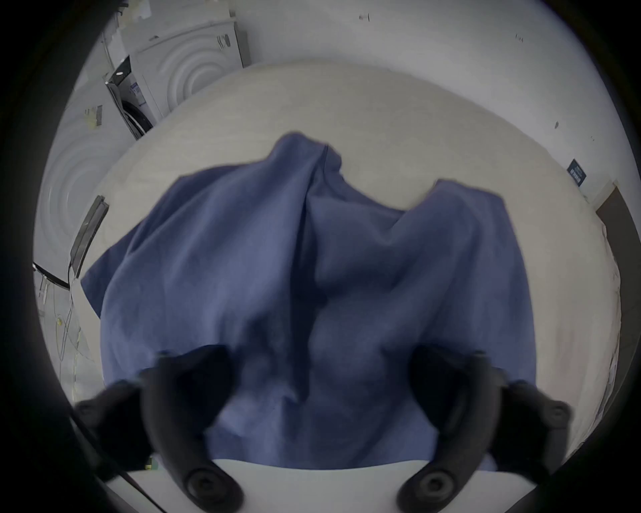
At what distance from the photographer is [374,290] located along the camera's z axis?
0.347 feet

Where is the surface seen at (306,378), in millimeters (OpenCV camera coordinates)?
(-9, 69, 94)

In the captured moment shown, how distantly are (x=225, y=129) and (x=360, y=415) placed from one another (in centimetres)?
36.7

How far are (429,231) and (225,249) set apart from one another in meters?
0.135

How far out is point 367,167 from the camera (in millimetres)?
172

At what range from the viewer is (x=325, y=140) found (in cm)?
19.4

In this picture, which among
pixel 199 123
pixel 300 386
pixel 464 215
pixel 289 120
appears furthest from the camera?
pixel 199 123

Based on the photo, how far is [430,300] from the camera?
3.83 inches

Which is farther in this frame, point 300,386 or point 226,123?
point 226,123

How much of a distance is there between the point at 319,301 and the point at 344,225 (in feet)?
0.155

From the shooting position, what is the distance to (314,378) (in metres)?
0.094

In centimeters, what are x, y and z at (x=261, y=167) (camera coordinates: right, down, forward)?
(-4.6, -6.9, 13.1)

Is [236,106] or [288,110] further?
[236,106]

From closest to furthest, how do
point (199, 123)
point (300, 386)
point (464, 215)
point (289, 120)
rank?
point (300, 386) → point (464, 215) → point (289, 120) → point (199, 123)

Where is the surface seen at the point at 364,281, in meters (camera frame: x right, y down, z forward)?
(0.025, 0.014, 0.106)

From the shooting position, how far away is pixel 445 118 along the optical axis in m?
0.243

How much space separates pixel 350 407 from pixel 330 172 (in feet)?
0.567

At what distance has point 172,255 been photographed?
12.0cm

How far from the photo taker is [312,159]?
0.457ft

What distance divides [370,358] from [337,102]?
348mm

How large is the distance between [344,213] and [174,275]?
0.131 meters

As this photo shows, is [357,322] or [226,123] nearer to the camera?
[357,322]

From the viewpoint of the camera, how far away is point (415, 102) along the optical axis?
26.7 cm
